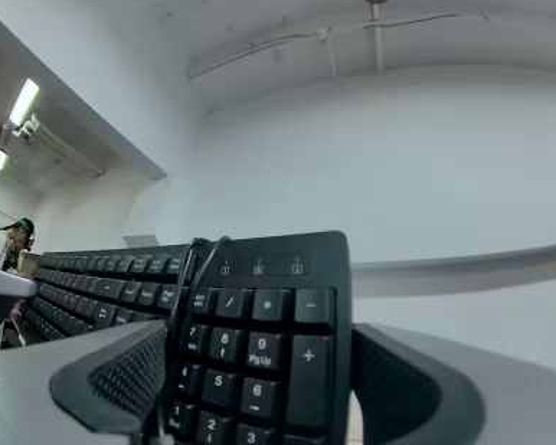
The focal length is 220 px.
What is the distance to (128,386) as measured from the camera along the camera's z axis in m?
0.06

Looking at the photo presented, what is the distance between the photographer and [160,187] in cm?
143.1

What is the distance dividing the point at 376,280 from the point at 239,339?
110.4cm

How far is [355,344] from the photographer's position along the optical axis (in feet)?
0.32

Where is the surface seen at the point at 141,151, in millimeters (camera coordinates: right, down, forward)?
(-931, -493, 1288)

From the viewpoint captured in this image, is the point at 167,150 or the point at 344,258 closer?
the point at 344,258

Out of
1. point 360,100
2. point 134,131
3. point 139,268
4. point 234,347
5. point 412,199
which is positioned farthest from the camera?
point 360,100

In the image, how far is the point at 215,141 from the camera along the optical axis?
1734mm

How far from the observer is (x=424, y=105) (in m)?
1.22

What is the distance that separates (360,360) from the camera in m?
0.09

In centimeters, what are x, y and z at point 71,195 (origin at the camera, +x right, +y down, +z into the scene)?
(-340.3, -45.5, 267.2)

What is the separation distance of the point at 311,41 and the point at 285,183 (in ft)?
3.67

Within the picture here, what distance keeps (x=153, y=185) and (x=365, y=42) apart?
6.263ft

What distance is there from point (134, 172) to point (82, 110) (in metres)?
1.26

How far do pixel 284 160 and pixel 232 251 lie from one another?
1.33 meters

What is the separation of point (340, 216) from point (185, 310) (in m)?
1.06

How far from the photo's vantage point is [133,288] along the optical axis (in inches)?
4.63

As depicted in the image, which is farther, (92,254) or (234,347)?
(92,254)

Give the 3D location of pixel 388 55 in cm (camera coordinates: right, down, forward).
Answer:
(86.4, -124.7, 133.6)

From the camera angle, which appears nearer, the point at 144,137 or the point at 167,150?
the point at 144,137

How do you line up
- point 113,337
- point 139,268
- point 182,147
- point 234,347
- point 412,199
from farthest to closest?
point 182,147, point 412,199, point 139,268, point 234,347, point 113,337

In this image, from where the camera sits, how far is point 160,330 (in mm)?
90

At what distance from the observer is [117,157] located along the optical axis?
8.008 ft
